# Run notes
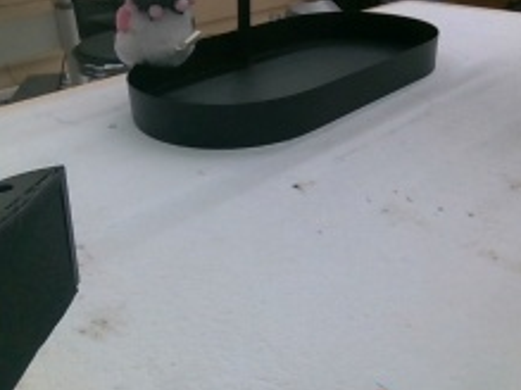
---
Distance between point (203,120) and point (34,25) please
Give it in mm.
1725
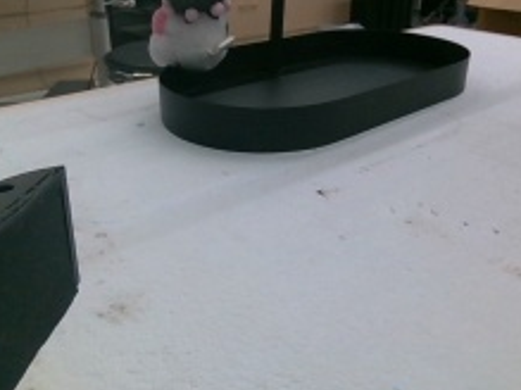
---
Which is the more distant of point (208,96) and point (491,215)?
point (208,96)
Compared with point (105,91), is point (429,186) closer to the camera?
yep
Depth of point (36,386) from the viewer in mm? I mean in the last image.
167
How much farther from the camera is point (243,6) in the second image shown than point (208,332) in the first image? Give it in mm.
2674
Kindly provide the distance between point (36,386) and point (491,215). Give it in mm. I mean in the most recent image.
215
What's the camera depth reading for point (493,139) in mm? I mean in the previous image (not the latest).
322
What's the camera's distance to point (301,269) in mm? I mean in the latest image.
221
